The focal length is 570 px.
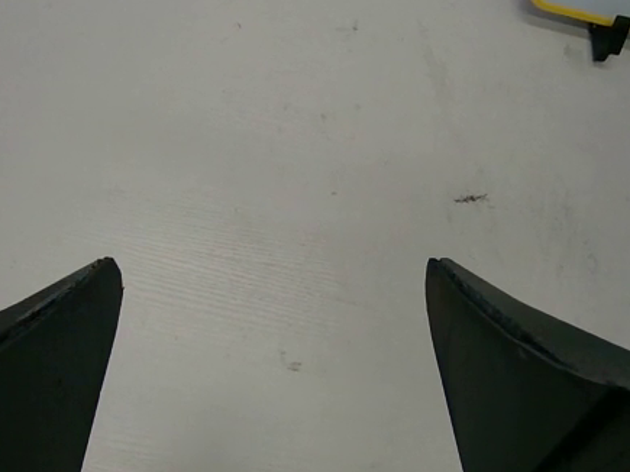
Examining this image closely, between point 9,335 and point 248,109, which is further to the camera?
point 248,109

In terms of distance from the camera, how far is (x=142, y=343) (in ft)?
1.29

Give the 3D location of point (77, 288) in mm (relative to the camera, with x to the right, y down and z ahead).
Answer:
(-51, 11, 120)

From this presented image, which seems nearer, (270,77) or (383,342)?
(383,342)

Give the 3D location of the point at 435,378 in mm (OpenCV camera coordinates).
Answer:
(86, 102, 420)

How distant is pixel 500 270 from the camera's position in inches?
17.48

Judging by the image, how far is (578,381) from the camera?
2.92 inches

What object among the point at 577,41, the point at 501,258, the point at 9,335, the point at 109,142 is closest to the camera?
the point at 9,335

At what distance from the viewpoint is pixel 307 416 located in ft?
1.31

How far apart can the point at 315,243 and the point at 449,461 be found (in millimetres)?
180

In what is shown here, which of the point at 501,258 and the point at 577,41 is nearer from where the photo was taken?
the point at 501,258

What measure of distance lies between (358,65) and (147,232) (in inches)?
8.47

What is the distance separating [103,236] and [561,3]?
41.3cm

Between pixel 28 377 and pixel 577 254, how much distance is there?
44.1 centimetres

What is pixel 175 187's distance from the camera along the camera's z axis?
42.0 cm

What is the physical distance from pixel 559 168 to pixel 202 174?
0.948ft

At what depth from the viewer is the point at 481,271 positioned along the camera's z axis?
17.39 inches

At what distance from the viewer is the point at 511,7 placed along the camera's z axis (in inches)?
19.51

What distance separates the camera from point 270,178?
1.416 feet

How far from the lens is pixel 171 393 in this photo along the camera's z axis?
391 millimetres

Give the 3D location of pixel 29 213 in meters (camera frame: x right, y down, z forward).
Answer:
(-0.205, -0.016, 0.400)

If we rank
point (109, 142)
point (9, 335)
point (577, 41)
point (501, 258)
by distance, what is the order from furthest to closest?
point (577, 41)
point (501, 258)
point (109, 142)
point (9, 335)

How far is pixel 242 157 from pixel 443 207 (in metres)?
0.16
